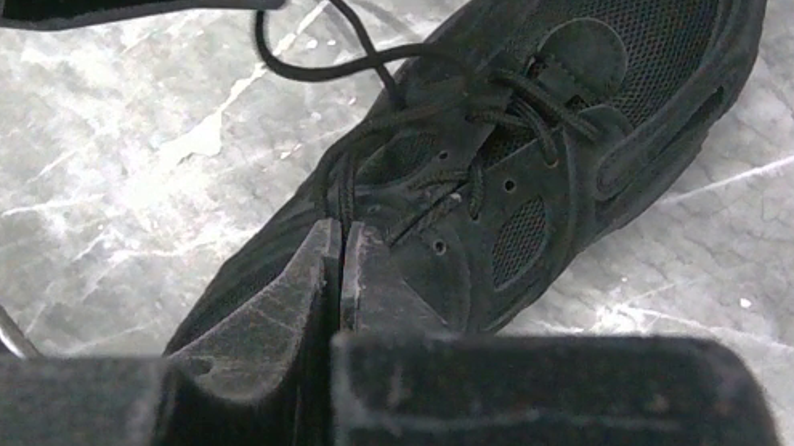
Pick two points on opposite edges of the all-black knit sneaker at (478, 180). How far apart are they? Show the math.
Physical size ≈ 9.9 cm
Edge pixels: (421, 46), (531, 301)
Size in pixels = √((531 - 421)² + (301 - 46)²) = 278 px
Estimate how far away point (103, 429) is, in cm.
3.1
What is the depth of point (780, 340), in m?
0.279
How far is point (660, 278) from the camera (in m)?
0.286
